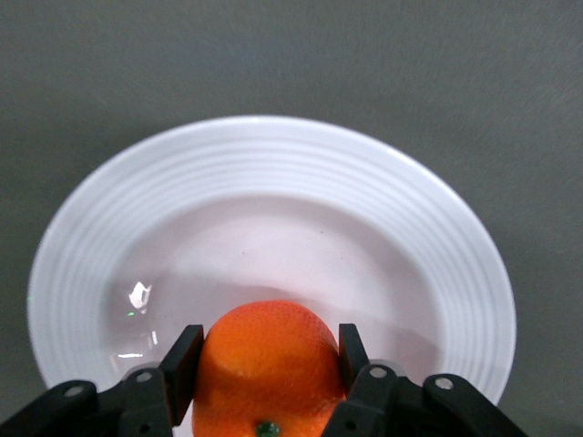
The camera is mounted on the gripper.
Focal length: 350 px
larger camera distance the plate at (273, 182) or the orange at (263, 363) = plate
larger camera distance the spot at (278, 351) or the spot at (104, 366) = spot at (104, 366)
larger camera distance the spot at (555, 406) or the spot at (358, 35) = spot at (555, 406)
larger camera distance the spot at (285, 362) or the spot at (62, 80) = spot at (62, 80)
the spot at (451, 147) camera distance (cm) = 16.2
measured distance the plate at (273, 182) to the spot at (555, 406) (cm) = 21.6
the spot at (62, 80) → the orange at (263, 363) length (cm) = 15.2
